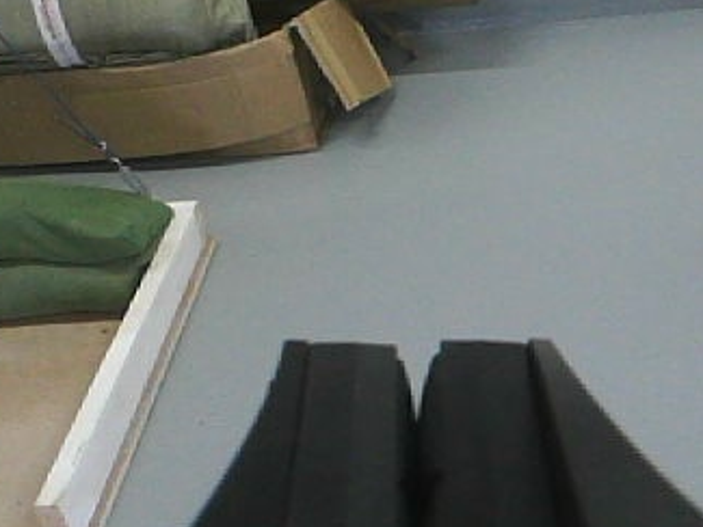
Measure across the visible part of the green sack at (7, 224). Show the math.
Real size ≈ 12.5 cm
Edges: (6, 180), (8, 259)
Size in the image = √((8 − 6)² + (259 − 180)²) = 79 px
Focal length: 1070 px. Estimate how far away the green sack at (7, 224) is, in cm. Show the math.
Depth = focal length × real size / size in the image = 1070 × 12.5 / 79 = 169.3 cm
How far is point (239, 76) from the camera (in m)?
1.957
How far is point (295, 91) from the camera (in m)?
2.010
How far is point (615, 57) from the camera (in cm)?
229.5
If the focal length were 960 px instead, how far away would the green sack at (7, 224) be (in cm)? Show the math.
Depth = focal length × real size / size in the image = 960 × 12.5 / 79 = 151.9 cm
